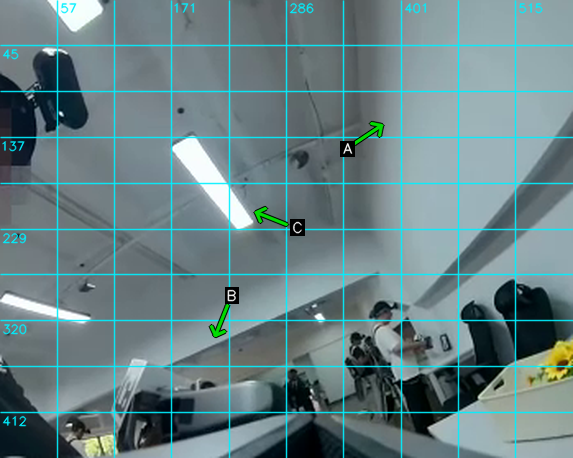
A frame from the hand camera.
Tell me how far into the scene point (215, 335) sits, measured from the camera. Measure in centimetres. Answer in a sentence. Measured from the camera, point (215, 335) is 325 cm away.
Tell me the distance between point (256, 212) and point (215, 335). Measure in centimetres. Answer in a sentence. Point (256, 212) and point (215, 335) sit about 179 cm from each other.
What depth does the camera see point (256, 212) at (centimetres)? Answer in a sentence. Point (256, 212) has a depth from the camera of 313 cm.
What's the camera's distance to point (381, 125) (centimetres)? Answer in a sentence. In this image, the depth of point (381, 125) is roughly 195 cm.
